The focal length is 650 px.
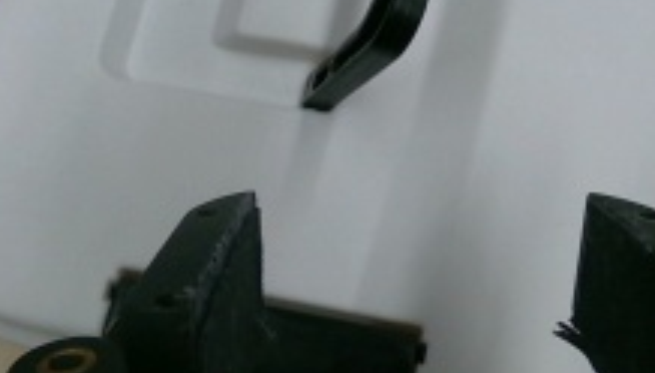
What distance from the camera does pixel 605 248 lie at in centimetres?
9.2

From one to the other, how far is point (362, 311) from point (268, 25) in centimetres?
7.4

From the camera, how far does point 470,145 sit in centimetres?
14.8

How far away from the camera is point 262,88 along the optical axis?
16.0 centimetres

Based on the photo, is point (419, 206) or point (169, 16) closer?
point (419, 206)

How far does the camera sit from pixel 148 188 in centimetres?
15.3

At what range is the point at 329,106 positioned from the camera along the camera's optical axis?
15.2 centimetres

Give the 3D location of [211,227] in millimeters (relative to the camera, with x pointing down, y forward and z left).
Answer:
(6, 90, 16)

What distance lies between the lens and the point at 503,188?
144 mm

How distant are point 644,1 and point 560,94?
3.3 centimetres

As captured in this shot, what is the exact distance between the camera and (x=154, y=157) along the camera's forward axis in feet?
0.508

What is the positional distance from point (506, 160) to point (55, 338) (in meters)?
0.110

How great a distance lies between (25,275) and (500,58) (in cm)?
12.0

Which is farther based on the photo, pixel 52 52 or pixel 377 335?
pixel 52 52

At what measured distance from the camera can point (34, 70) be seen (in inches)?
6.47

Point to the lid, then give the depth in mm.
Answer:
(509, 64), 152 mm

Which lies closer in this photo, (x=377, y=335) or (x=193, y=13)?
(x=377, y=335)

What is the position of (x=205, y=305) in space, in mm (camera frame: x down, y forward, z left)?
(14, 76, 14)
